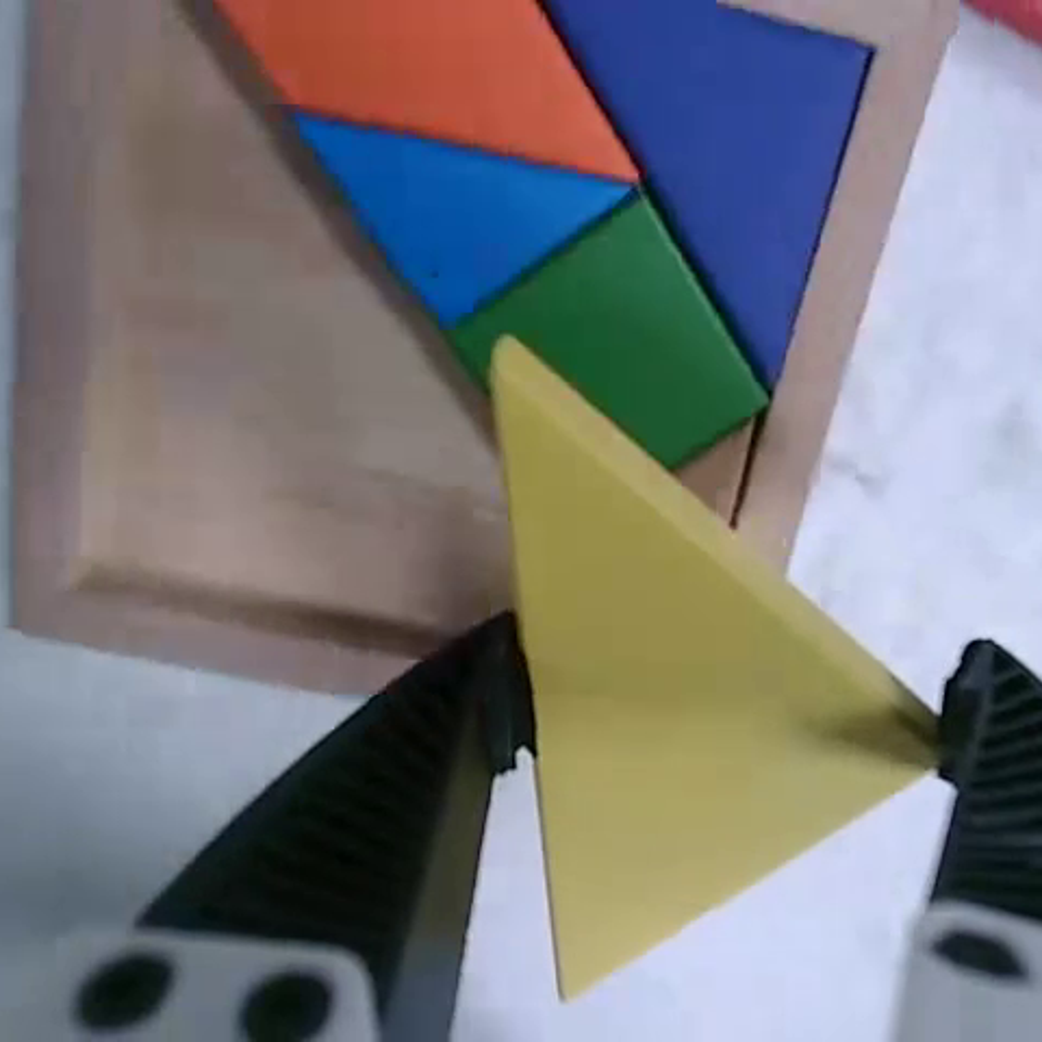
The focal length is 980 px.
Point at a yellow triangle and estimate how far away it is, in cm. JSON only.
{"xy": [721, 728], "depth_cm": 12.4}
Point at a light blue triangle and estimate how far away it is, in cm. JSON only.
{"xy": [465, 218], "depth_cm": 14.0}
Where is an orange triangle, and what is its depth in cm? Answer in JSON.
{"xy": [474, 74], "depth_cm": 13.4}
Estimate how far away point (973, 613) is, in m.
0.170
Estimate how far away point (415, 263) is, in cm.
14.1
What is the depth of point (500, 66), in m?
0.134
